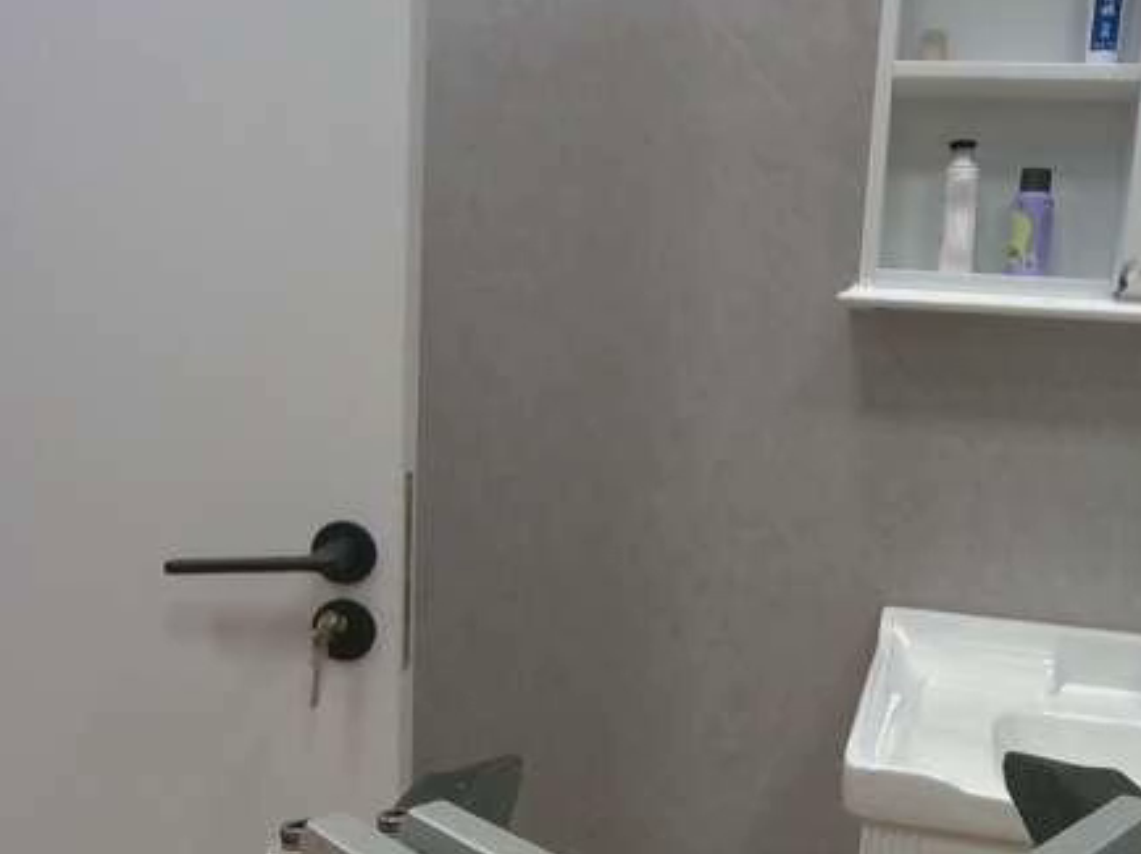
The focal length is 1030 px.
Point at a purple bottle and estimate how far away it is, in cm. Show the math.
Location: (1031, 208)
Edges: (1027, 273), (1036, 168)
Apparent span = sqrt((1036 - 1027)^2 + (273 - 168)^2) = 105 px
True span ≈ 2.6 cm
Distance = focal length * true span / apparent span = 1030 * 2.6 / 105 = 25.5 cm
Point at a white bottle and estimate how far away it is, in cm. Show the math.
Location: (960, 174)
Edges: (956, 272), (965, 141)
Apparent span = sqrt((965 - 956)^2 + (272 - 141)^2) = 131 px
True span ≈ 3.1 cm
Distance = focal length * true span / apparent span = 1030 * 3.1 / 131 = 24.4 cm
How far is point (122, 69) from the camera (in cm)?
20.5
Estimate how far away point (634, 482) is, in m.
0.288
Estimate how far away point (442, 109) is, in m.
0.286
